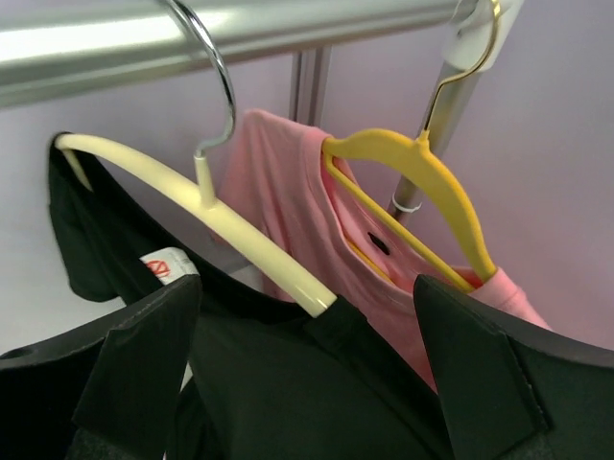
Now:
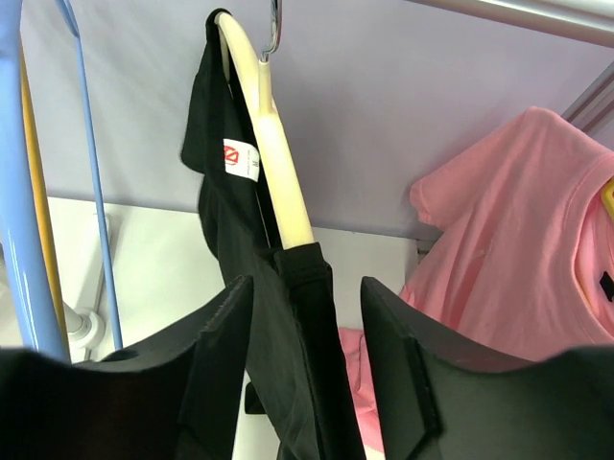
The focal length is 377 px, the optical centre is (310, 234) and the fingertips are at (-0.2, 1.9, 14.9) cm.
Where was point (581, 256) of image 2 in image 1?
[346, 226]
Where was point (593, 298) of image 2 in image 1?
[376, 260]
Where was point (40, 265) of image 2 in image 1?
out of view
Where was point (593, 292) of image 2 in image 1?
[373, 254]
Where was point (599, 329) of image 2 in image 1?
[391, 288]
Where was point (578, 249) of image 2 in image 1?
[340, 222]
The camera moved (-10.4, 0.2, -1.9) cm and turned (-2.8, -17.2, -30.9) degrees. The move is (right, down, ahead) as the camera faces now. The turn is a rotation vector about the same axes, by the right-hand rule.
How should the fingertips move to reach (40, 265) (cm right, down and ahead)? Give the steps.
In image 1: out of view, so can't triangulate
Estimated depth ≈ 13.0 cm
Right of the camera ≈ -9.5 cm
Down from the camera ≈ 1.1 cm
From the fingertips = (right, down, depth) - fingertips = (-9.5, 1.1, 13.0) - (-0.2, 1.9, 14.9) = (-9.3, -0.8, -1.9) cm
Would the fingertips close on that exact spot? no
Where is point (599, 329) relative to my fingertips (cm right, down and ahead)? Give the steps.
In image 1: (391, 288)
Lens distortion: small
Without the rotation = (391, 288) rotated by (2.8, 17.2, 30.9) degrees = (474, 343)
Shift in x = 474 - 599 = -125 px
Pixels from centre = 474 - 310 = 164 px
Depth = (focal length * move right - pixels from centre * move ahead) / shift = (377 * (-10.4) - 164 * (-1.9)) / (-125) = (-3920.8 - (-311.6)) / (-125) = -3609.2 / (-125) = 28.9 cm
Right of the camera ≈ 22.4 cm
Down from the camera ≈ 7.4 cm
From the fingertips = (right, down, depth) - fingertips = (22.4, 7.4, 28.9) - (-0.2, 1.9, 14.9) = (22.6, 5.5, 14.0) cm
Would the fingertips close on that exact spot? no
